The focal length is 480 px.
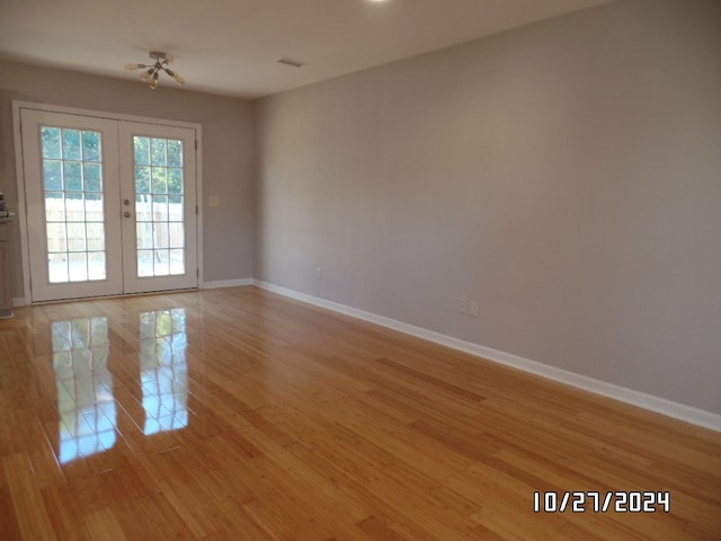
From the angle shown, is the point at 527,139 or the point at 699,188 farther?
the point at 527,139

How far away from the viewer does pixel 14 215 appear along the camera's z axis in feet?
16.6

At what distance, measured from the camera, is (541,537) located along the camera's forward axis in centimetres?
182

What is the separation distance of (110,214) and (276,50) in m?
2.89

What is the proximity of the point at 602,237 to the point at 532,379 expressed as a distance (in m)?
1.10

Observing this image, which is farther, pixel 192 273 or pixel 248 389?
pixel 192 273

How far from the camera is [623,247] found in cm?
304

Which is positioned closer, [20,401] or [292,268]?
[20,401]

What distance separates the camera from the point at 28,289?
17.3 feet

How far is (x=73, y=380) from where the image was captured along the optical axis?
3197mm

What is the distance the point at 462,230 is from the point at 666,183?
1.52 metres

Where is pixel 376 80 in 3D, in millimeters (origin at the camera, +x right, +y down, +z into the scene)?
(159, -1845, 4680)

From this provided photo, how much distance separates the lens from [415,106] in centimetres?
431

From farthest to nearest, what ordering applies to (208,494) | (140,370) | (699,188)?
(140,370), (699,188), (208,494)

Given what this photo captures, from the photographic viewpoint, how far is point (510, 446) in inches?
97.9

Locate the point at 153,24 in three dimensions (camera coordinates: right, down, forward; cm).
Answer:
(-159, -190, 371)

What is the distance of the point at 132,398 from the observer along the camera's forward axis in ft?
9.68

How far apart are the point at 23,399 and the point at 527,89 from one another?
3876 millimetres

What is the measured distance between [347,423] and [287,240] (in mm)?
3750

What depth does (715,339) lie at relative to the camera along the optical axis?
2715mm

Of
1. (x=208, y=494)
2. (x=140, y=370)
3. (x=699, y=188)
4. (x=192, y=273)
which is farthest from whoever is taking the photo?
(x=192, y=273)

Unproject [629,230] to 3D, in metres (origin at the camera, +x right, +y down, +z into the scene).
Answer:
(1.68, -0.25, 3.00)

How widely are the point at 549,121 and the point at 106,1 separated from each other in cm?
315
